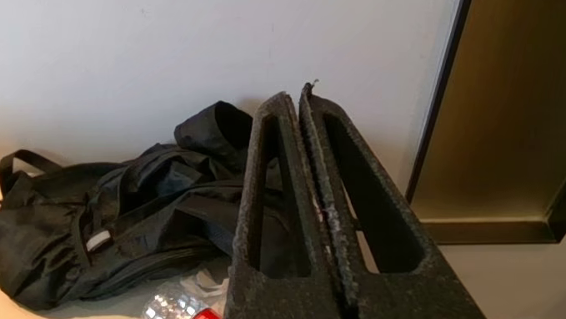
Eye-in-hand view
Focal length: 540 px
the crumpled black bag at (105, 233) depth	63.6 cm
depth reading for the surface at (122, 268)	60.9 cm
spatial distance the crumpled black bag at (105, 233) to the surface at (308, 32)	34.5 cm
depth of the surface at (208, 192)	62.7 cm
